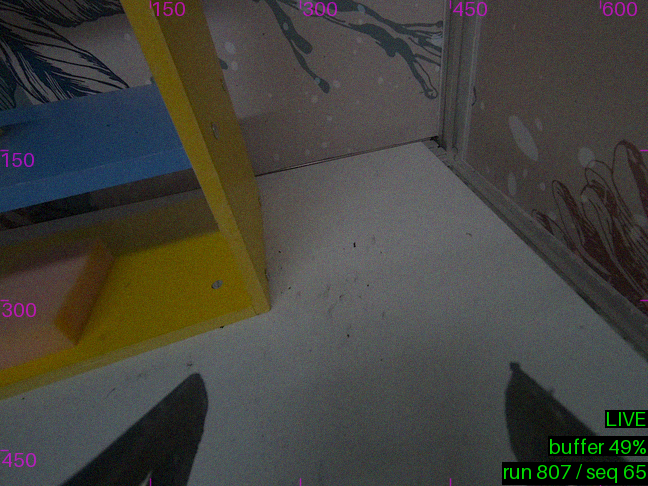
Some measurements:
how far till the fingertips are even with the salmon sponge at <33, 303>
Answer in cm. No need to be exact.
Around 12 cm
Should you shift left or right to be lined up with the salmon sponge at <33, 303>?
Left
